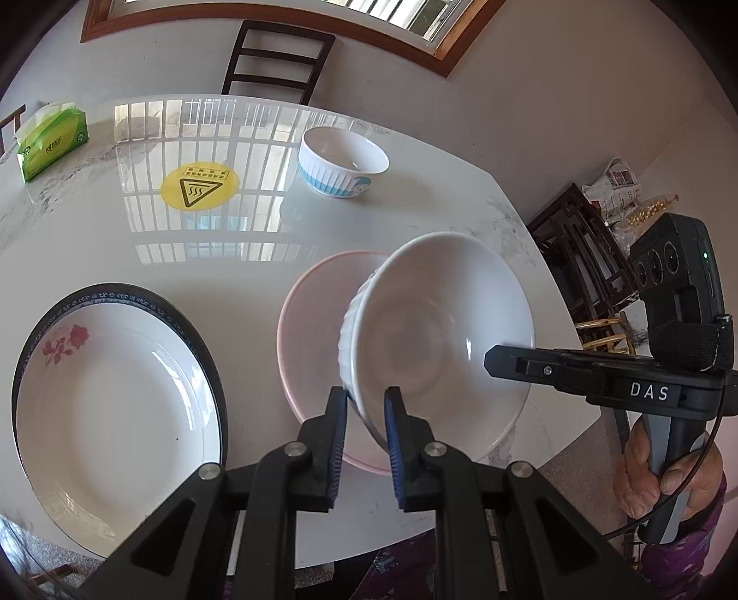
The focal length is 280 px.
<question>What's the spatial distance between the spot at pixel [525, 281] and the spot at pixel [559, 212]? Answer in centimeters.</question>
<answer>about 189.3cm</answer>
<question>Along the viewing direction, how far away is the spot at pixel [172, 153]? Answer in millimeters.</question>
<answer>about 263mm</answer>
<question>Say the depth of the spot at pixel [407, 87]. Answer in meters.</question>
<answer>about 0.863m</answer>
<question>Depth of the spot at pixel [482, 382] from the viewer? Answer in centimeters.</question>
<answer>about 15.5cm</answer>
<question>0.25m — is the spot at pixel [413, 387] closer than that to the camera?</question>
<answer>yep</answer>
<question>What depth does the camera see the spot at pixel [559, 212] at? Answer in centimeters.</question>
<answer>about 168.6cm</answer>
